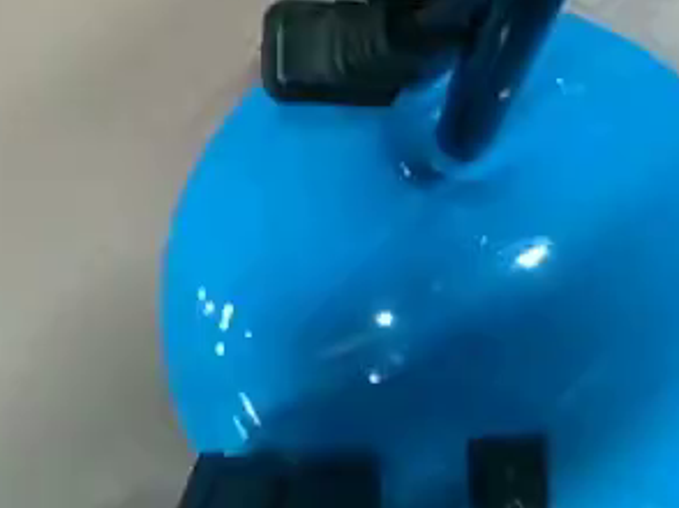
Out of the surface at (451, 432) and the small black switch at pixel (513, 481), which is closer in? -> the small black switch at pixel (513, 481)
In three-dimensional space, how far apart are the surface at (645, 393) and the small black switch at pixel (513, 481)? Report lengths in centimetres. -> approximately 4 cm
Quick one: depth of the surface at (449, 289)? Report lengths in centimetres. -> approximately 20 cm
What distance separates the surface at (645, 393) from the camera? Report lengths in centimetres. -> approximately 19 cm
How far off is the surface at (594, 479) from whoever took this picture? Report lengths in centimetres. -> approximately 19 cm
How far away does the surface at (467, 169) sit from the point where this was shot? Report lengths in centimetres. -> approximately 18 cm
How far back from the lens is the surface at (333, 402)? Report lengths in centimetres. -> approximately 20 cm
